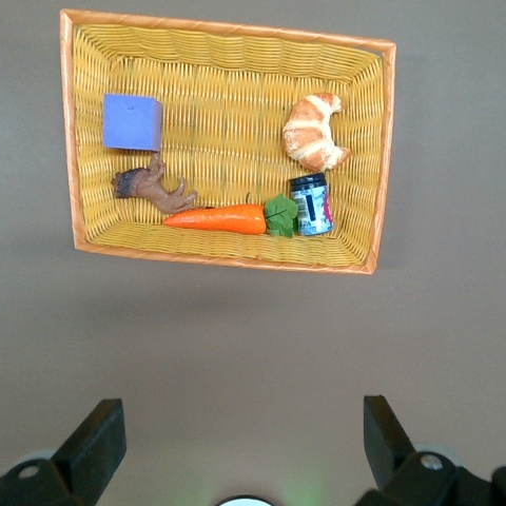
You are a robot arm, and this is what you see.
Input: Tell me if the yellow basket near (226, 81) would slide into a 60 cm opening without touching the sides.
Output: Yes.
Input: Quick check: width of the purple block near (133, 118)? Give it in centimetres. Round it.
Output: 7
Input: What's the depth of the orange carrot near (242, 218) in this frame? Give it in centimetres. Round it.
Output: 54
